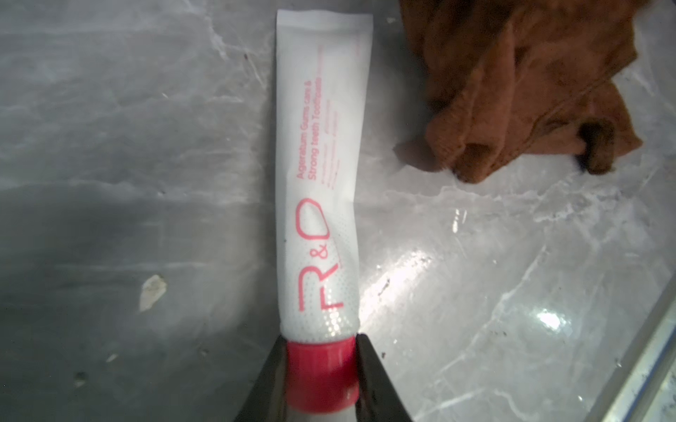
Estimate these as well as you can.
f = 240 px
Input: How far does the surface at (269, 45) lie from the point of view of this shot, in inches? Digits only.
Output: 4.8
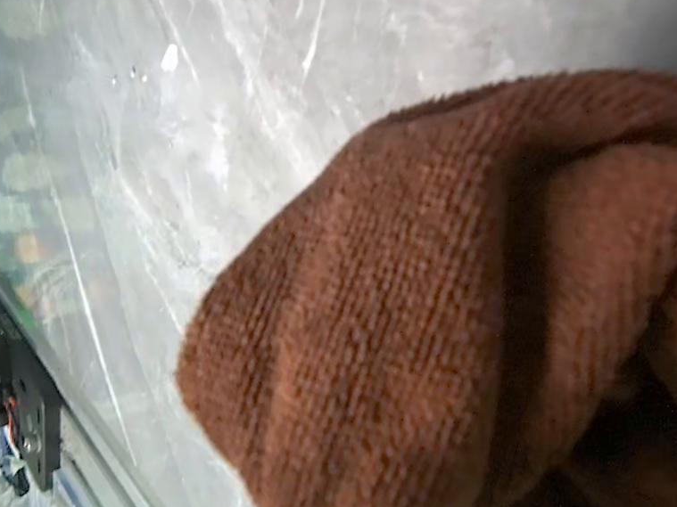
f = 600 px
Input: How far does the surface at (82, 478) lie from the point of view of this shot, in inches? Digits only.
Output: 14.8
